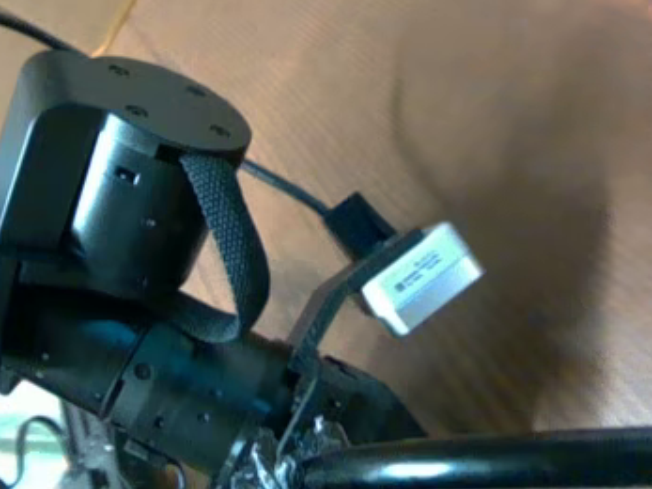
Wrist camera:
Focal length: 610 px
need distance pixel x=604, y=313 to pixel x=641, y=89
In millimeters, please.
About 97 millimeters.
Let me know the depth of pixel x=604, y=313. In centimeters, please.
About 24.8 centimeters.
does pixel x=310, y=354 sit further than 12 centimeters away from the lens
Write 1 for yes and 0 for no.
1
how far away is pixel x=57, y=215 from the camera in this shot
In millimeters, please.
About 170 millimeters.
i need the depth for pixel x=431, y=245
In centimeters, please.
About 22.5 centimeters.
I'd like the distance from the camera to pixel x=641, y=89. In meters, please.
About 0.268 meters.
